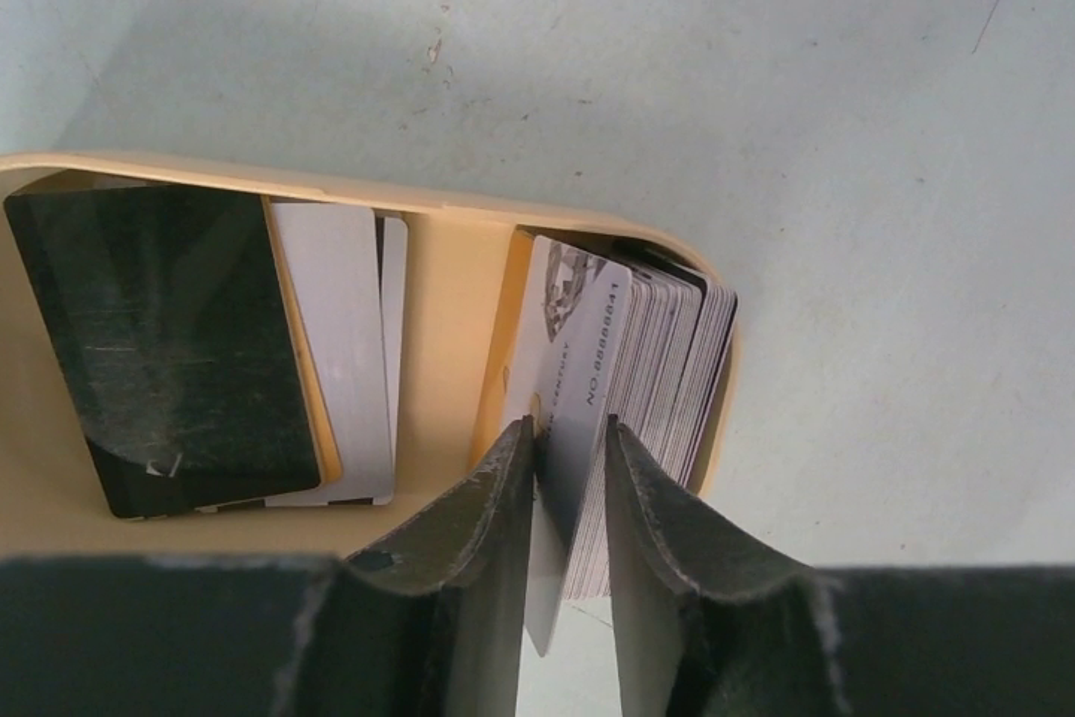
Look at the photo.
Estimate how far from the lens the beige oval tray is. [mm] Number only.
159
longest dimension the black card
[mm] Number only.
83
Estimate how far the beige oval tray at x=18, y=486 lies from the black card at x=150, y=260 in the physical scene. [mm] Number only.
67
